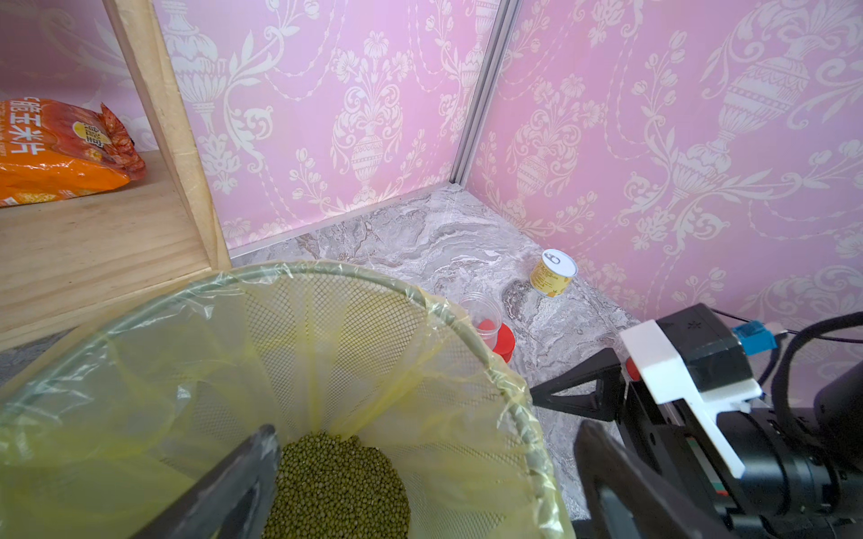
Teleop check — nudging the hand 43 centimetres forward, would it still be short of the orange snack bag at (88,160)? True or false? false
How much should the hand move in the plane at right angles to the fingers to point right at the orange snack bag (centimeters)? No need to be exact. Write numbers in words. twenty-nine centimetres to the left; five centimetres up
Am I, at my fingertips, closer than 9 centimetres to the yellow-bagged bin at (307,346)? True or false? false
